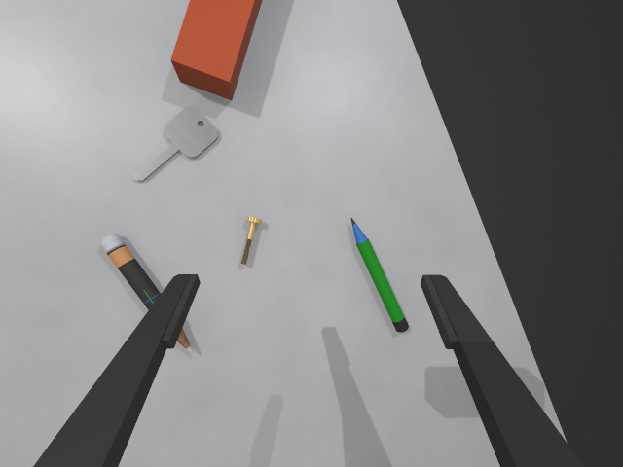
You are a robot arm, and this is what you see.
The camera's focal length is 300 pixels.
<question>Distance of the block at 214,44 from the lens? Answer in mm. Leave out the unit.</question>
<answer>174</answer>
<question>How far away from the viewer does point 190,186 sit? Answer in mm. Leave out the unit.</question>
<answer>194</answer>
<question>Checking: how far is the pen at 380,279 from point 16,295? Answer in mm. Leave out the unit.</question>
<answer>222</answer>
<question>Let me check the distance from point 465,87 to the bolt at 249,236. Answer in mm. Leave out the unit.</question>
<answer>1312</answer>
<question>What depth would a depth sensor at the camera report for the bolt at 249,236? Answer in mm. Leave out the unit.</question>
<answer>195</answer>
<question>If you measured straight from the block at 214,44 to the key at 183,139 with a ruler, what would you get? Answer in mm. Leave out the unit.</question>
<answer>59</answer>
<question>Does point 220,349 lie beyond 350 millimetres of the camera?</question>
<answer>No.</answer>
<question>Please tell me the depth of the key at 183,139 as seen from the camera. Answer in mm. Leave out the unit.</question>
<answer>190</answer>
